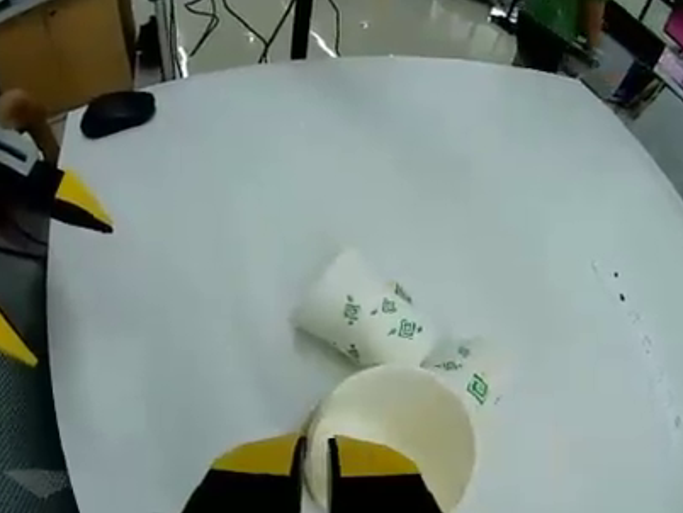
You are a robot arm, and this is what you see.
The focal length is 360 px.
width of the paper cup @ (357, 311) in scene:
5.6 cm
